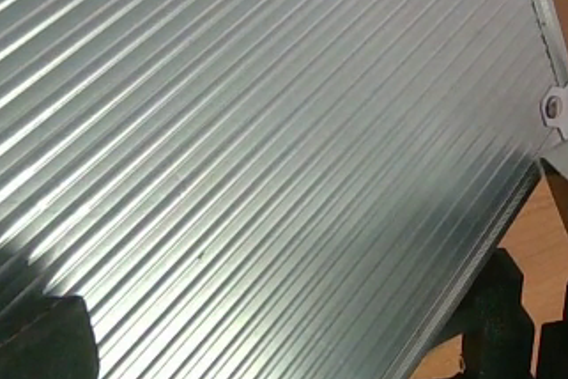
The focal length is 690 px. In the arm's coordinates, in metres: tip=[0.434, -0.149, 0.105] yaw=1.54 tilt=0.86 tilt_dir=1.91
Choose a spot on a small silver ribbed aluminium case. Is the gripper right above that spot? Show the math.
Small silver ribbed aluminium case: pixel (199, 52)
Where the gripper would land: (244, 269)
Offset right in the image: about -0.008 m
Offset up in the image: about 0.039 m
Image right, in the arm's axes = (cos(yaw), sin(yaw)) = (cos(1.54), sin(1.54)) = (0.031, 1.000)
Image up, in the arm's axes = (-sin(yaw), cos(yaw)) = (-1.000, 0.031)
Move = offset right * image right + offset up * image up = -0.008 * (0.031, 1.000) + 0.039 * (-1.000, 0.031) = (-0.039, -0.007) m
New position = tip + move = (0.434, -0.149) + (-0.039, -0.007) = (0.395, -0.156) m
Length of the move = sqrt((-0.039)^2 + (-0.007)^2) = 0.040 m
Lined up (within 0.02 m)? 0.040 >= 0.02, so no
